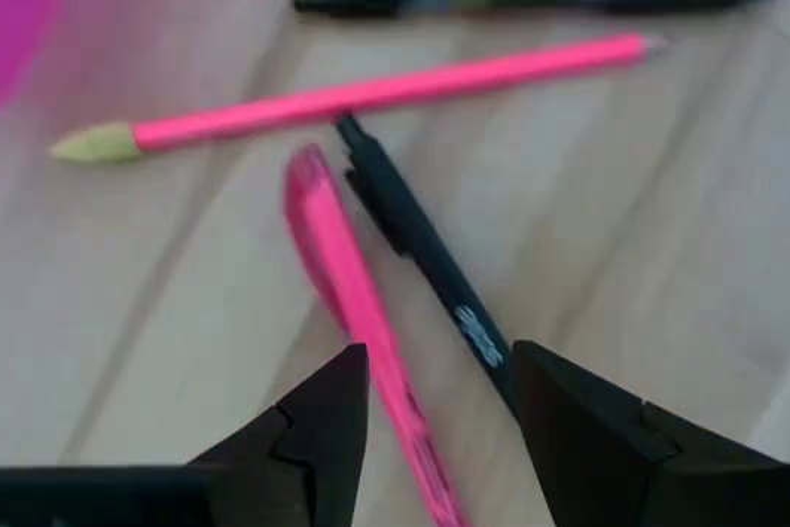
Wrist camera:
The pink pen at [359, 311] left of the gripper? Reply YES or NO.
YES.
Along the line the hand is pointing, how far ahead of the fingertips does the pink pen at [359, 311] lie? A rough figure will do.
0.03m.
